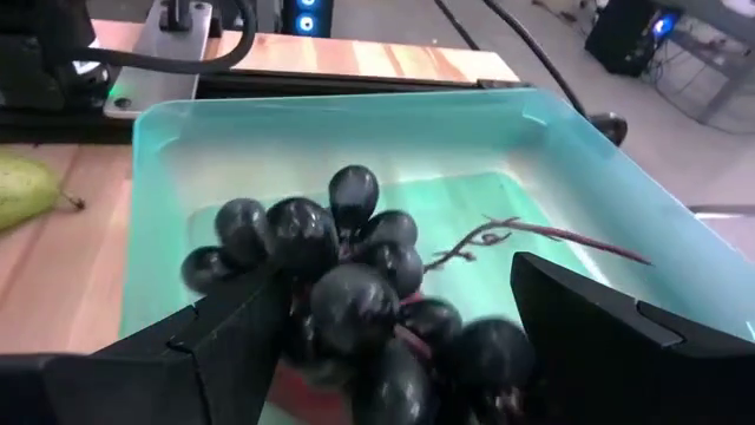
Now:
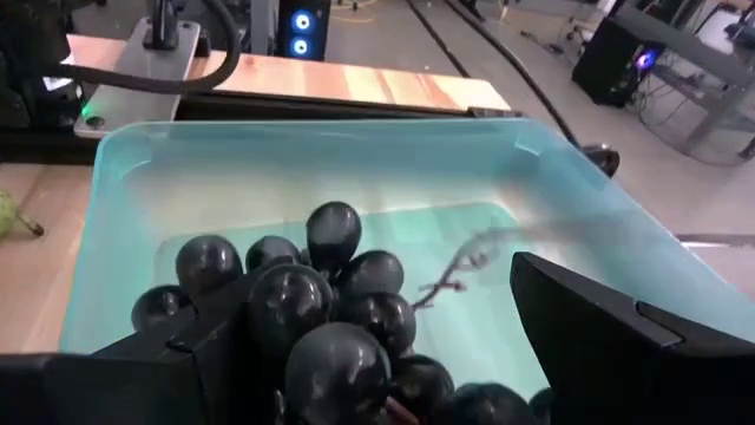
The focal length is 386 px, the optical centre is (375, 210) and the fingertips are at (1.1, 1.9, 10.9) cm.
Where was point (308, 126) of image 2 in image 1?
[324, 102]
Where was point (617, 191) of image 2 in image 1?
[625, 160]
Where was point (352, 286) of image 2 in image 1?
[371, 242]
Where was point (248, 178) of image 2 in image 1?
[269, 152]
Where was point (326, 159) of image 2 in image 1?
[341, 133]
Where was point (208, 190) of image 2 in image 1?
[233, 164]
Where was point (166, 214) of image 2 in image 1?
[197, 186]
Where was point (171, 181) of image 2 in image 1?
[199, 156]
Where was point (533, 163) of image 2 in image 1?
[541, 133]
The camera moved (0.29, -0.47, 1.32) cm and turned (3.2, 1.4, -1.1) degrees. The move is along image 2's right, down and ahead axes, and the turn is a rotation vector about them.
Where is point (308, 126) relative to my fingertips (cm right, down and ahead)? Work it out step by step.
Same point in image 1: (324, 102)
Lens distortion: small
With the camera's turn undone = (324, 102) rotated by (-3.2, -1.4, 1.1) degrees = (317, 124)
Disparity in x = 317 − 308 = 9 px, too small to triangulate
Depth ≈ 20.6 cm
Right of the camera = (x − centre x) × depth ÷ focal length = (308 − 375) × 20.6 ÷ 386 = -3.6 cm
Down from the camera = (y − centre y) × depth ÷ focal length = (126 − 210) × 20.6 ÷ 386 = -4.5 cm
From the fingertips = (right, down, depth) − fingertips = (-3.6, -4.5, 20.6) − (1.1, 1.9, 10.9) = (-4.7, -6.4, 9.7) cm
Between the fingers? no
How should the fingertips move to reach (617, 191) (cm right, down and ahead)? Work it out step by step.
Same point in image 1: (625, 160)
Lens distortion: small
With the camera's turn undone = (625, 160) rotated by (-3.2, -1.4, 1.1) degrees = (611, 187)
Disparity in x = 611 − 617 = -6 px, too small to triangulate
Depth ≈ 21.6 cm
Right of the camera ≈ 13.7 cm
Down from the camera ≈ -1.0 cm
From the fingertips = (right, down, depth) − fingertips = (13.7, -1.0, 21.6) − (1.1, 1.9, 10.9) = (12.6, -2.9, 10.7) cm
Between the fingers? no
